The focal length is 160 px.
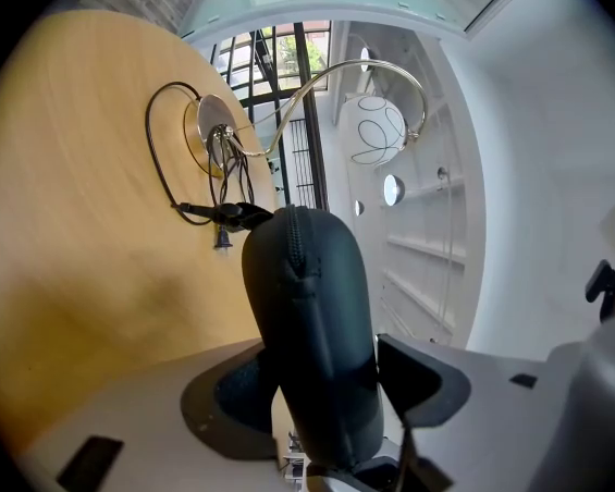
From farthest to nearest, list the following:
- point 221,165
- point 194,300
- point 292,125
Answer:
1. point 292,125
2. point 221,165
3. point 194,300

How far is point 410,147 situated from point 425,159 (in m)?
0.643

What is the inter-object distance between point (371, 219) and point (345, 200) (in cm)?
113.7

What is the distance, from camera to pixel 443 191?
254.8cm

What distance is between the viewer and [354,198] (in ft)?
18.213

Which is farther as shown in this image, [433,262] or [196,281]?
[433,262]

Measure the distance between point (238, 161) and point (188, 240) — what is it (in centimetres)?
20.1

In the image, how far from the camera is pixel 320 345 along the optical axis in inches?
2.66

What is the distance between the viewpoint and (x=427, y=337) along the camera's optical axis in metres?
3.042

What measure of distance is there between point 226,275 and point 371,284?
619.5 cm

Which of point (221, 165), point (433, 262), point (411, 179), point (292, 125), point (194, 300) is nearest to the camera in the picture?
point (194, 300)

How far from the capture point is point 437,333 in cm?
270.1

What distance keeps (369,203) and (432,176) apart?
8.855 ft

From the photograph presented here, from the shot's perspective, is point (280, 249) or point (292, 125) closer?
point (280, 249)

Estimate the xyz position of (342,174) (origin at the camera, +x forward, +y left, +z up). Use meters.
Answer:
(5.416, -1.168, 2.489)

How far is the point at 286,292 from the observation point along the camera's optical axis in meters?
0.069

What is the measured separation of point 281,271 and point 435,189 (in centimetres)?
374.6

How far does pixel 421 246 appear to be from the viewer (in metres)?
3.487

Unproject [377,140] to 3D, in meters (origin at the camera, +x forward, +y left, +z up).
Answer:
(0.235, -0.111, 0.176)

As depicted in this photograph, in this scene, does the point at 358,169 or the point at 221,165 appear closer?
the point at 221,165

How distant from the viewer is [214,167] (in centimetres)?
25.4

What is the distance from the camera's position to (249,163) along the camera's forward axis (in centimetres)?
44.1

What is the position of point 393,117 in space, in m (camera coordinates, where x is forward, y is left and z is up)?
(0.213, -0.135, 0.216)
